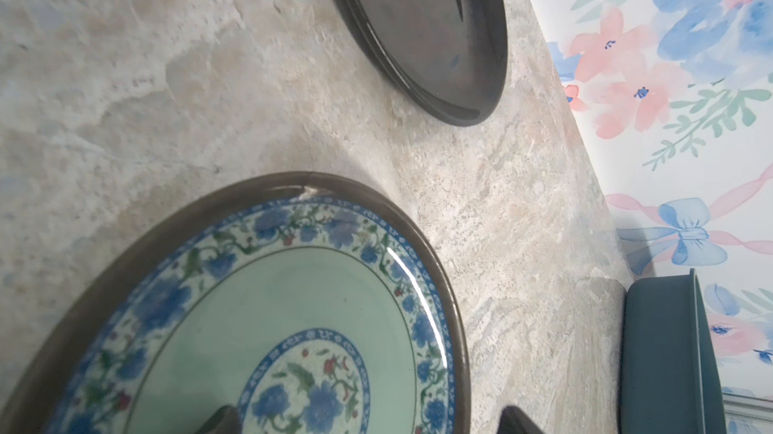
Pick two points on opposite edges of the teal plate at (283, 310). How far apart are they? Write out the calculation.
Physical span ≈ 14.6 cm
Edges: (41, 351), (465, 351)
Apparent span = 465 - 41 = 424 px
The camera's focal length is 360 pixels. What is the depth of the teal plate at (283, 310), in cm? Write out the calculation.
Depth = focal length · physical span / apparent span = 360 · 14.6 / 424 = 12.4 cm
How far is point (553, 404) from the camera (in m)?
0.272
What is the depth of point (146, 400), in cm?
8.6
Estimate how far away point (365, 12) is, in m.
0.141
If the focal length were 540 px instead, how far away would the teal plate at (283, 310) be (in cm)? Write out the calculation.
Depth = focal length · physical span / apparent span = 540 · 14.6 / 424 = 18.6 cm
